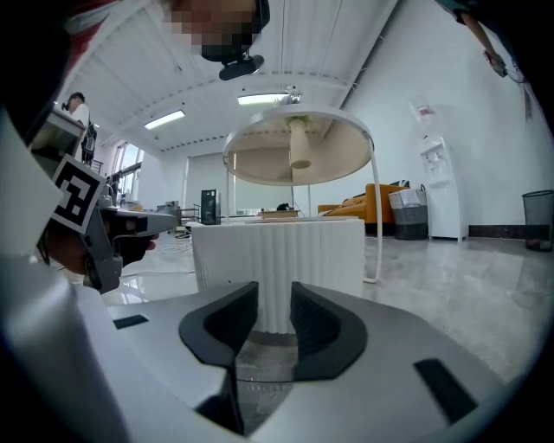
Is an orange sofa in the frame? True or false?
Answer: True
